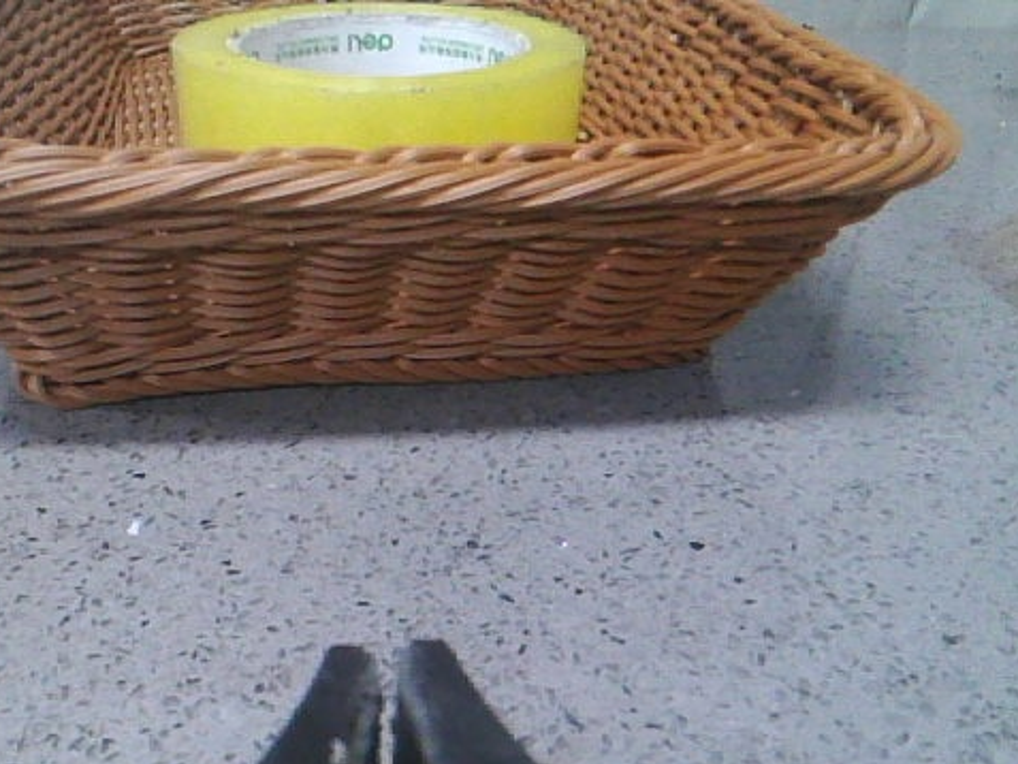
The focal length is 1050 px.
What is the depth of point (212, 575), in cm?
20.4
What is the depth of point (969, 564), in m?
0.210
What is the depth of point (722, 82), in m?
0.309
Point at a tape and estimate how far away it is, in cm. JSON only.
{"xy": [421, 80], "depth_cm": 25.0}
